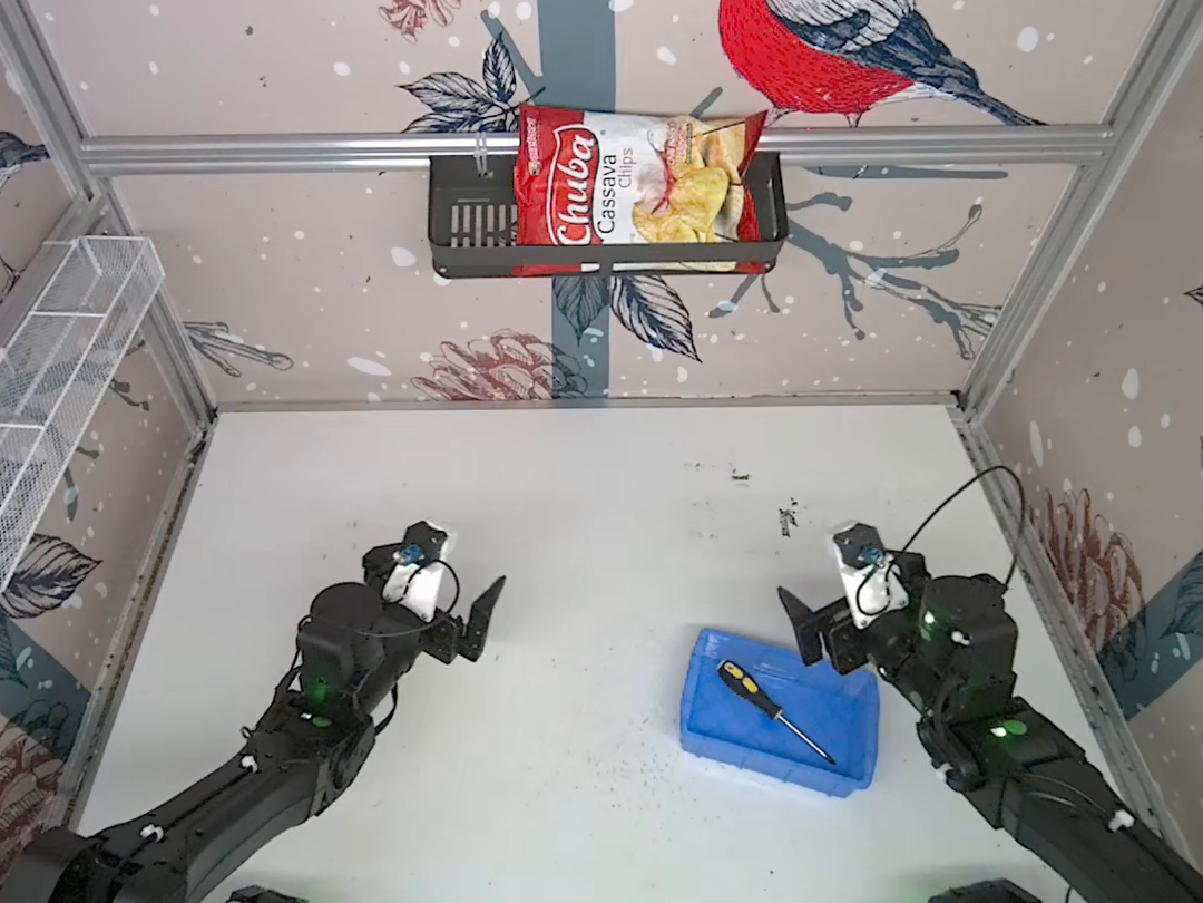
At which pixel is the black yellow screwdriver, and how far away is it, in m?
(743, 680), 0.919 m
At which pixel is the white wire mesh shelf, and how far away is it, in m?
(6, 453), 0.763 m
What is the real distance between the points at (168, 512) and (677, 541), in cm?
73.2
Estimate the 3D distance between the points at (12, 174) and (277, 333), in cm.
38.1
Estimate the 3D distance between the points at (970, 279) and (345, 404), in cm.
92.2
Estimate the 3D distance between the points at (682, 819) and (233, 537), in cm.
67.5
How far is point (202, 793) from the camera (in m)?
0.530
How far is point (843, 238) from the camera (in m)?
1.069
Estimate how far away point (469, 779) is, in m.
0.872
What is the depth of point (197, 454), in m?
1.236
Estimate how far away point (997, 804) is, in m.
0.583
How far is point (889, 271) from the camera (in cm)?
111.1
